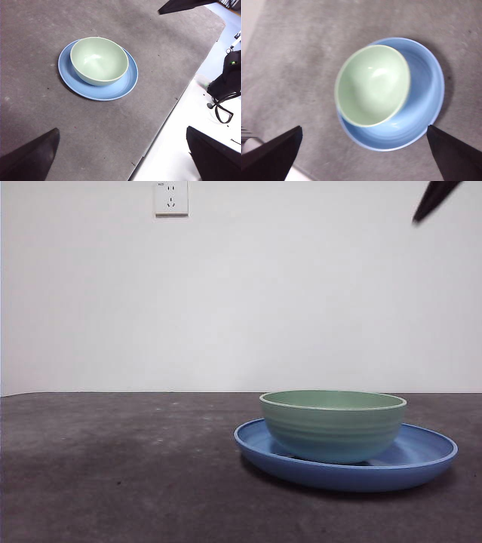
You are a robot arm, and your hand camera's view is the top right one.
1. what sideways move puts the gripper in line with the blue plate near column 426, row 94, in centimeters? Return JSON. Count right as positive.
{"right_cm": 10.0}
